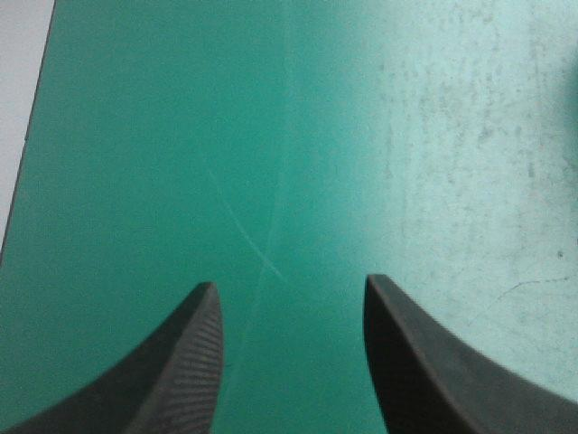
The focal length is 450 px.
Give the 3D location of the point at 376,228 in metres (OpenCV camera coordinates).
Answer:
(0.055, 0.020, 0.272)

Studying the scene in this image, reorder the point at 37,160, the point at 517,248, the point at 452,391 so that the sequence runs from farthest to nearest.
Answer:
the point at 37,160 > the point at 517,248 > the point at 452,391

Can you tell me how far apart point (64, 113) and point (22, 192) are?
0.065 metres

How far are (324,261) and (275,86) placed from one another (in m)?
0.125

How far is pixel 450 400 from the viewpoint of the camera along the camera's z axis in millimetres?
64

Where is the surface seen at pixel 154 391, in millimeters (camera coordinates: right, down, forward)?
(-21, 31, 71)

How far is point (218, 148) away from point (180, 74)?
66 mm

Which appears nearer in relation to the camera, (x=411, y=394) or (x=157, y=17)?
(x=411, y=394)

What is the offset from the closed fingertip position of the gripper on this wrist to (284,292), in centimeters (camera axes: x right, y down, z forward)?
(-0.2, 2.8, 15.3)

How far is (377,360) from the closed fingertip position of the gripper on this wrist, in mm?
26

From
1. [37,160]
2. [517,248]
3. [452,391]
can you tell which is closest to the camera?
[452,391]

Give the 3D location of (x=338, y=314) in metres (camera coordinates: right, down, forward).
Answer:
(0.031, 0.071, 0.264)

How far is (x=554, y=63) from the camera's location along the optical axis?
0.275 m

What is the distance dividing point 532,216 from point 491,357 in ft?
0.269

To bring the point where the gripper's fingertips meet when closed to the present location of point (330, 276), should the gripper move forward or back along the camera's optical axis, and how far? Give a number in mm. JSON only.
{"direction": "forward", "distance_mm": 150}

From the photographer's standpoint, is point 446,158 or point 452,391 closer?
point 452,391

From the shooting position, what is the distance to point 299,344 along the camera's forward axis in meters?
0.264

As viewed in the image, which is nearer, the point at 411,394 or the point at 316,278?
the point at 411,394

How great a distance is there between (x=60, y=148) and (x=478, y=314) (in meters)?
0.299

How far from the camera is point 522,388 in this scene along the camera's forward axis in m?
0.067

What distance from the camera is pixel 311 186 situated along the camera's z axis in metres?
0.286

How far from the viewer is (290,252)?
0.913 feet

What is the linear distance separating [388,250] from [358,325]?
1.88 inches

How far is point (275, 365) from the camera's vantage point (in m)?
0.264

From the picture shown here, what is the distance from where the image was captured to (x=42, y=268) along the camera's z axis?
0.308 meters

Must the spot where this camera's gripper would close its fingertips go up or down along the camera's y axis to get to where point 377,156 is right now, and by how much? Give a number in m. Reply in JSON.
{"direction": "up", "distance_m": 0.056}

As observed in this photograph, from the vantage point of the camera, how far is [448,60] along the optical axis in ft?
0.946
